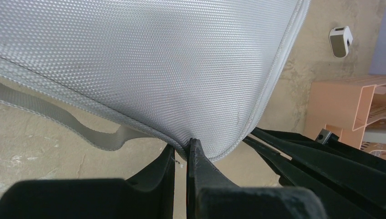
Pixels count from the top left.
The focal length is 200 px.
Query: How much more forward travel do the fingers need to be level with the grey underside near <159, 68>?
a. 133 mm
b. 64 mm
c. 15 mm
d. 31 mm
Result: c
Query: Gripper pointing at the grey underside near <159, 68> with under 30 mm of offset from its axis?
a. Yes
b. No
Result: b
